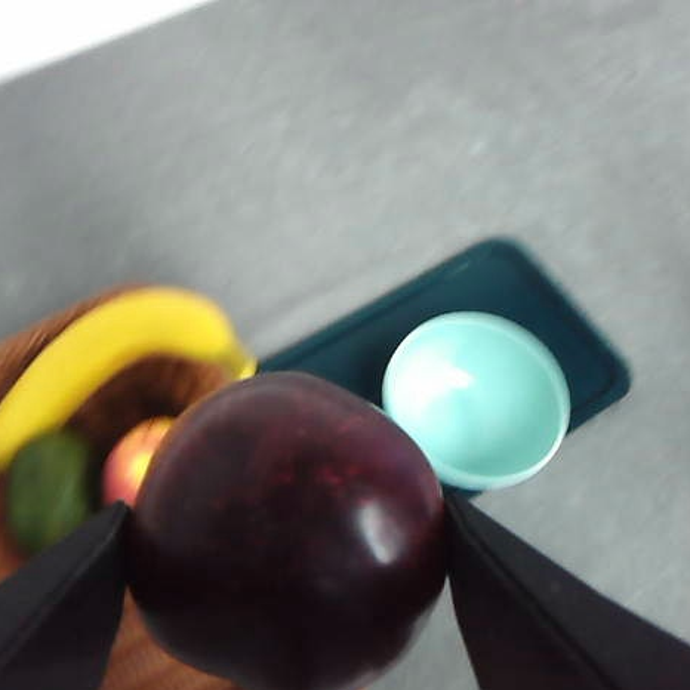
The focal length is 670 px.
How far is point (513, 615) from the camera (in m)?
0.09
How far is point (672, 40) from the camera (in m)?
0.67
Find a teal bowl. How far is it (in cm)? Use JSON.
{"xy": [474, 385], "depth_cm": 50.0}
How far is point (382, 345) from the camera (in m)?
0.52
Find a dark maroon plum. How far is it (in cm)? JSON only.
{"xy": [286, 554], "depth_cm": 9.9}
